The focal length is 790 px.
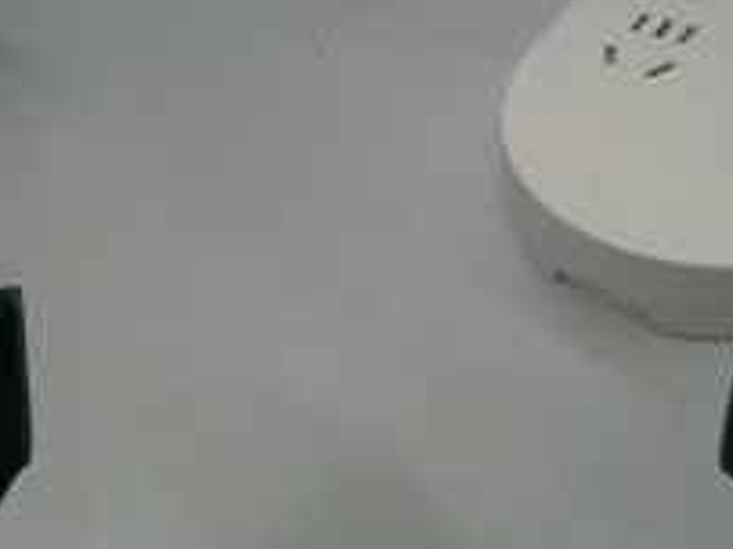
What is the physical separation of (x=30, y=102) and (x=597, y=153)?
0.768ft

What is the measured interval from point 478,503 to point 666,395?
4.9 centimetres

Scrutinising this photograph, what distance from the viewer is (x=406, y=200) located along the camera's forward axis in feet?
0.775

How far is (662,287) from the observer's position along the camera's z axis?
0.178m

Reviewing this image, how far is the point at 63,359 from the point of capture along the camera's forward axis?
231 mm

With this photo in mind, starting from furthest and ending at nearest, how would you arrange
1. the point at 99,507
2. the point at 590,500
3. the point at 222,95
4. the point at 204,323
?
the point at 222,95
the point at 204,323
the point at 99,507
the point at 590,500

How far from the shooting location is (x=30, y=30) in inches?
13.67

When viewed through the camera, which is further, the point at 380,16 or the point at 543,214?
the point at 380,16

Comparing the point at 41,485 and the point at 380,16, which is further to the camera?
the point at 380,16

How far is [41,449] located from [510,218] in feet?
0.478

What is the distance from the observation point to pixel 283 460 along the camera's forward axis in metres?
0.197

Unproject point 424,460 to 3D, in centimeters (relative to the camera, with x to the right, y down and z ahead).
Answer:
(1.3, 4.4, 18.9)

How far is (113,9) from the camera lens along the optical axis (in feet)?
1.117

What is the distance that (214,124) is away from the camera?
0.908 ft

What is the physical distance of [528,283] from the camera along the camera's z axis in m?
0.211

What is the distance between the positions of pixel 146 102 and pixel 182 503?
0.534ft

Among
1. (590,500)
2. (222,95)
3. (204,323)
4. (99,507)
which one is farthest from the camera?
(222,95)

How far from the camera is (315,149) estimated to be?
25.7 cm

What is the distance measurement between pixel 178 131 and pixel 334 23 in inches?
2.84

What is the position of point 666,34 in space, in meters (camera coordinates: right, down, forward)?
(0.077, -0.062, 0.208)

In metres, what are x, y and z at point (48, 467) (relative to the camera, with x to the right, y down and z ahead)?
(-0.088, 0.054, 0.210)

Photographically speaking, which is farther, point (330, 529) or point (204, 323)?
point (204, 323)
